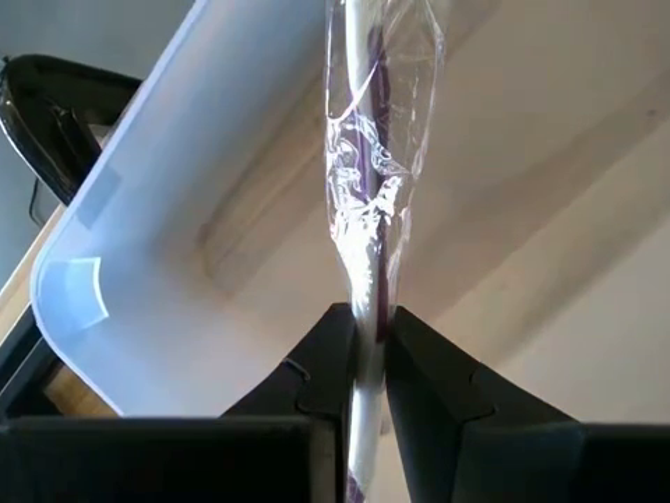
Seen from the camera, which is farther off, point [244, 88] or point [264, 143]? point [264, 143]
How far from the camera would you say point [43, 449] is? 3.4 cm
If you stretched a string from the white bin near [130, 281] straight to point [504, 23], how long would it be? 13.9 cm
